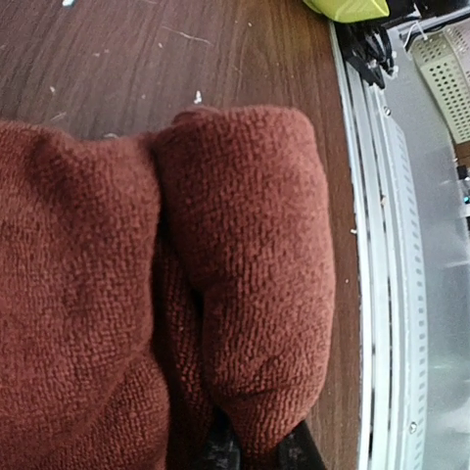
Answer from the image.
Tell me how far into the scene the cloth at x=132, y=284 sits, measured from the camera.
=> roughly 6.8 cm
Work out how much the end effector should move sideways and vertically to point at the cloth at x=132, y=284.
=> left 2.7 cm, up 5.1 cm
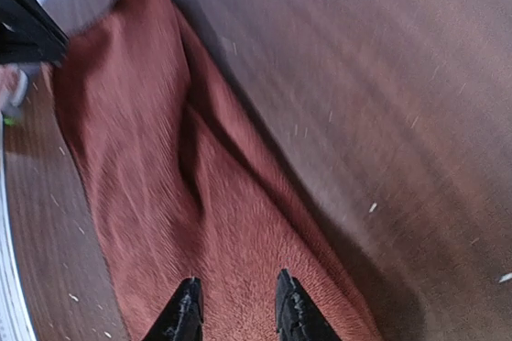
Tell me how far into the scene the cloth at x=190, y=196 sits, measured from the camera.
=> roughly 17.9 cm
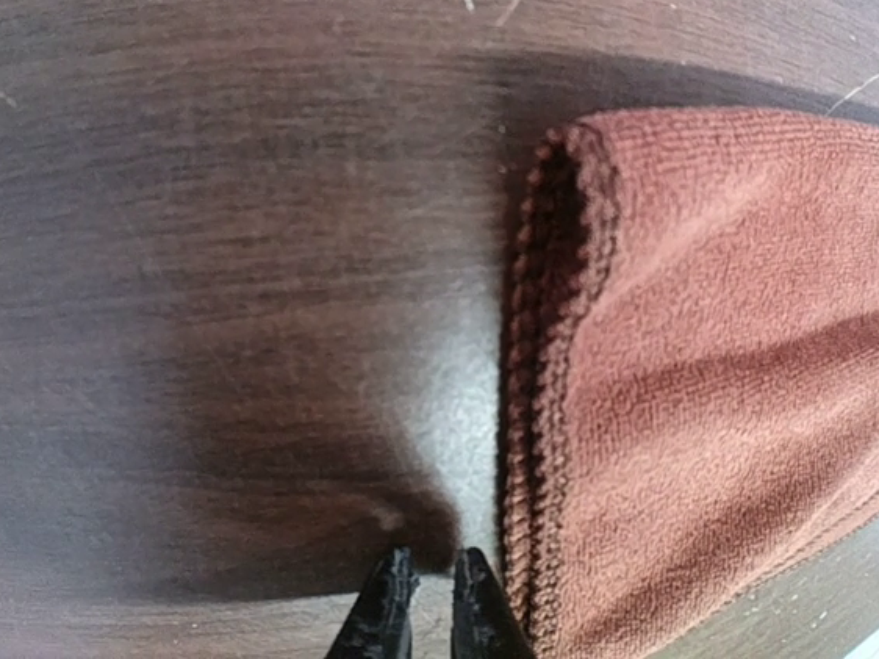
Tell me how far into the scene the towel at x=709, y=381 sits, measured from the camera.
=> roughly 9.3 cm
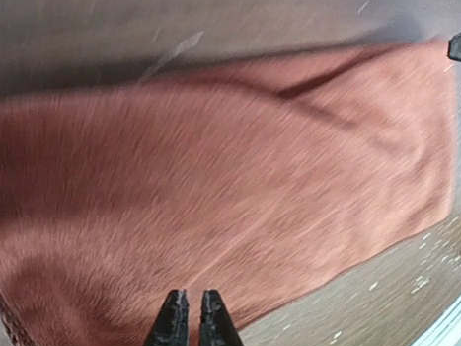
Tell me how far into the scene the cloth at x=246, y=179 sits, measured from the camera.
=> roughly 16.5 cm
